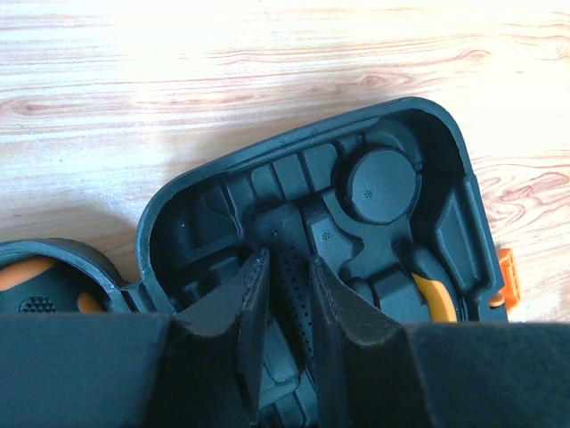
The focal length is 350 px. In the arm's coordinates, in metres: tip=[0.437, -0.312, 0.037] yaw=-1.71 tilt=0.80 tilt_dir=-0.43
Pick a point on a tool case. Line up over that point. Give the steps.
Tool case: at (369, 191)
Going straight down, the gripper lands at: (288, 260)
Error right in the picture ≈ 0.037 m
Error up in the picture ≈ 0.029 m
Picture right, in the arm's axes = (cos(yaw), sin(yaw)) = (cos(-1.71), sin(-1.71)) = (-0.139, -0.990)
Picture up, in the arm's axes = (-sin(yaw), cos(yaw)) = (0.990, -0.139)
Move = error right * picture right + error up * picture up = 0.037 * (-0.139, -0.990) + 0.029 * (0.990, -0.139) = (0.024, -0.041) m
Target = tip + move = (0.437, -0.312) + (0.024, -0.041) = (0.461, -0.353) m
Length of the move = sqrt(0.024^2 + (-0.041)^2) = 0.048 m
Lined up before moving (within 0.02 m)? 0.048 >= 0.02, so no
